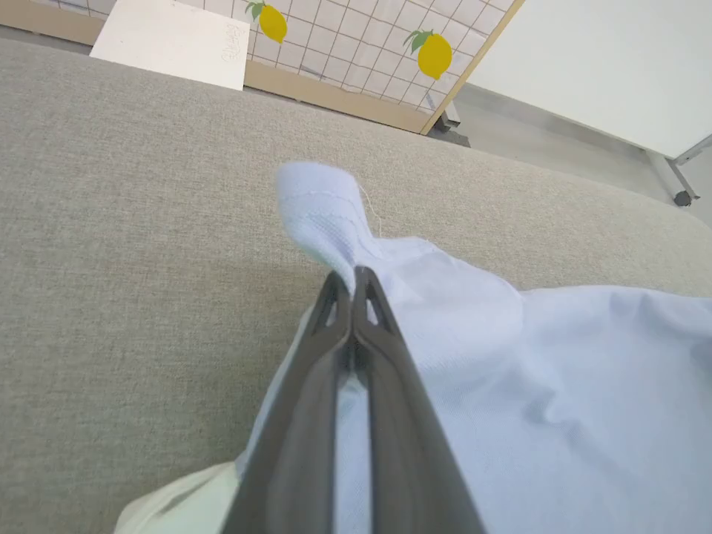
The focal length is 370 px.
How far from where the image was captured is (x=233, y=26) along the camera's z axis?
63.8cm

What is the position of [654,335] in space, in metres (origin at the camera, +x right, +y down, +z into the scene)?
(0.245, 0.056, 0.301)

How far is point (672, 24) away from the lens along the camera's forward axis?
92.7 centimetres

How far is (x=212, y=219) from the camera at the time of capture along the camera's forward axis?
0.20 metres

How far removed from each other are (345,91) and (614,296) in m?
0.71

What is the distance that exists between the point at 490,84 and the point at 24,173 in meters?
1.16

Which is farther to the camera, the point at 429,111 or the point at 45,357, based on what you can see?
the point at 429,111

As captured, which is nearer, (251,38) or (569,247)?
(569,247)

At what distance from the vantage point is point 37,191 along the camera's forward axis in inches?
6.74

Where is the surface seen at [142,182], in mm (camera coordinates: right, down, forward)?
(-121, -48, 196)

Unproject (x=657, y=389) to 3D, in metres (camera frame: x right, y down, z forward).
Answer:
(0.230, 0.094, 0.281)

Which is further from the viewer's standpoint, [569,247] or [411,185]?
[569,247]

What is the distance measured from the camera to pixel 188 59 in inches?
21.98

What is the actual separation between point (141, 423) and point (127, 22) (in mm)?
675

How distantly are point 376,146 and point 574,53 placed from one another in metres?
1.03

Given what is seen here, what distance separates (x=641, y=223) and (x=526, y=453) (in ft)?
1.22

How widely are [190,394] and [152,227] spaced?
90 millimetres

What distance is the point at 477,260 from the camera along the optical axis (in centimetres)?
27.2

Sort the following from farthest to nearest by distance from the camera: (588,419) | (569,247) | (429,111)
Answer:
(429,111), (569,247), (588,419)

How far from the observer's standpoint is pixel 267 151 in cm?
24.7

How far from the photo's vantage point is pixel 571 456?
221 mm

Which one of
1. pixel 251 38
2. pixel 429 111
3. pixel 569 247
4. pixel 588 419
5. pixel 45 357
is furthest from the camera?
pixel 429 111

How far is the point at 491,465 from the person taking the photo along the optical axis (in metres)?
0.20
